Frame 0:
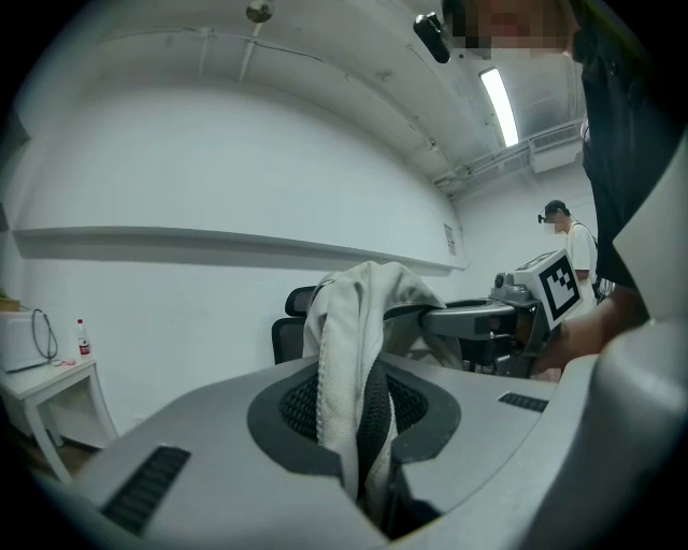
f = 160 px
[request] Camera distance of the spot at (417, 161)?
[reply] The z-distance from the camera to the spot at (417, 161) is 6.9 feet.
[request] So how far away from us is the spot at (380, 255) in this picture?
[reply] The z-distance from the camera to the spot at (380, 255) is 4.6 feet.
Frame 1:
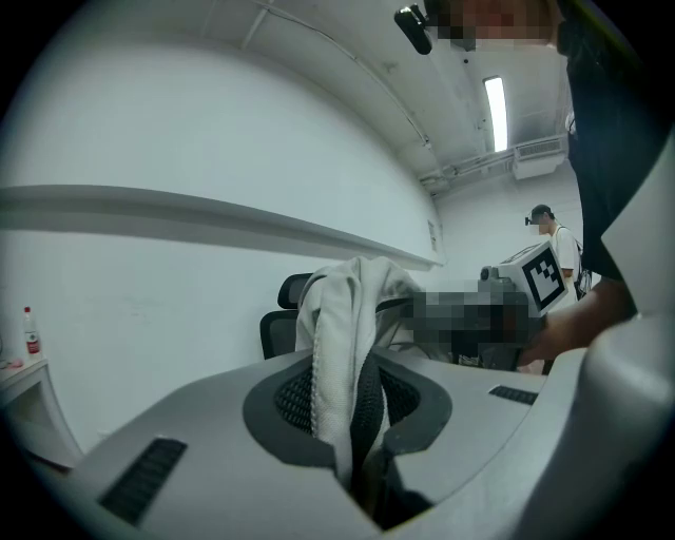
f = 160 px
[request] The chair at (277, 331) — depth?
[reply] The distance between the lens and the chair at (277, 331) is 2.2 feet.
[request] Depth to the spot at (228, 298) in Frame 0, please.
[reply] In camera coordinates, the spot at (228, 298) in Frame 0 has a depth of 2.6 feet.
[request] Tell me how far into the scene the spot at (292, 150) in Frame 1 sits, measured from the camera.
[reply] The estimated depth of the spot at (292, 150) in Frame 1 from the camera is 2.6 feet.
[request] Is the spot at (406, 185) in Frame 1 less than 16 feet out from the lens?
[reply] Yes.
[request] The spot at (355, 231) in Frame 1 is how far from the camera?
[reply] The depth at the spot at (355, 231) in Frame 1 is 3.6 feet.
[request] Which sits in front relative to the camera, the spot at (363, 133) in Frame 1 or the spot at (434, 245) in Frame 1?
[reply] In the comparison between the spot at (363, 133) in Frame 1 and the spot at (434, 245) in Frame 1, the closer to the camera is the spot at (363, 133) in Frame 1.
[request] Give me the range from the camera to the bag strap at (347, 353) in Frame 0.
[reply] The depth at the bag strap at (347, 353) in Frame 0 is 0.3 feet.
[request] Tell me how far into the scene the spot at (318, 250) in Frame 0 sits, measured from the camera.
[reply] The depth of the spot at (318, 250) in Frame 0 is 3.9 feet.
